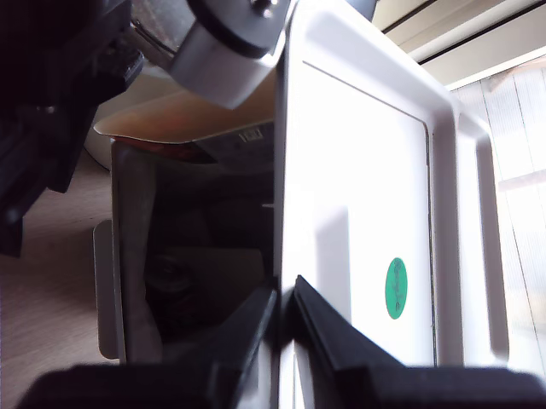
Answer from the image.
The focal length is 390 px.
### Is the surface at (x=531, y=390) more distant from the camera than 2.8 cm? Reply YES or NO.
YES

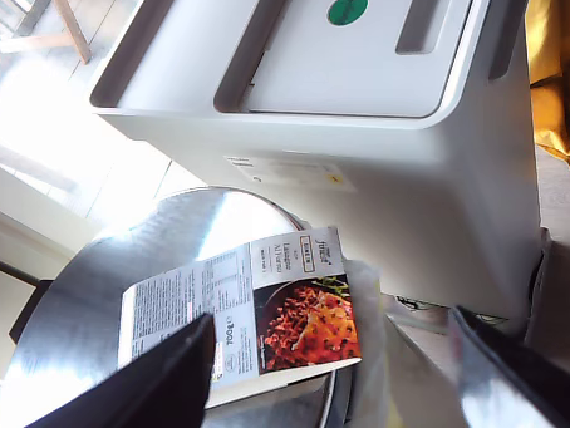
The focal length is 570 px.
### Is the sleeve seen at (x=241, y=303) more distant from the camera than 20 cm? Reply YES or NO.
YES

